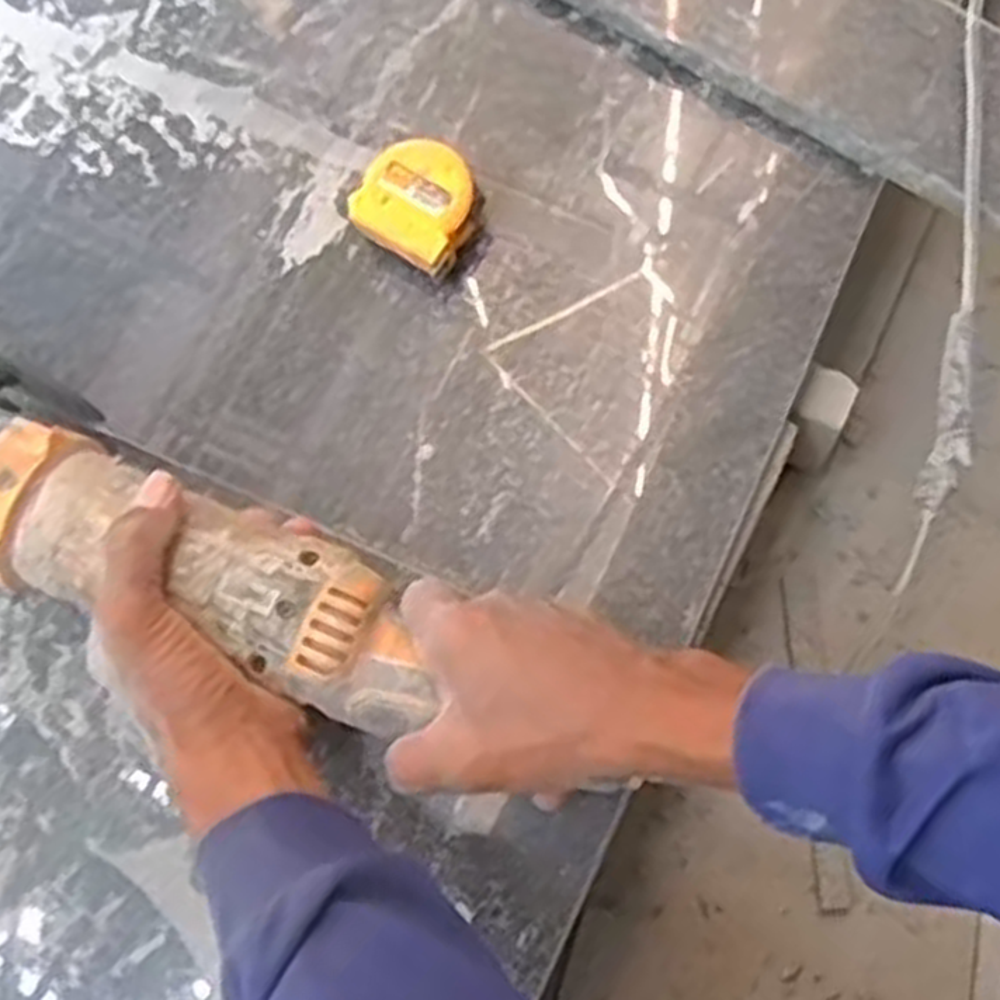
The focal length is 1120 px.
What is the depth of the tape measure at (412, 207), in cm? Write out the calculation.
Endpoints: (370, 163), (475, 232)
Real size ≈ 6.5 cm
Apparent size = √((475 - 370)² + (232 - 163)²) = 126 px
Distance from the camera = focal length · real size / apparent size = 1120 · 6.5 / 126 = 57.8 cm
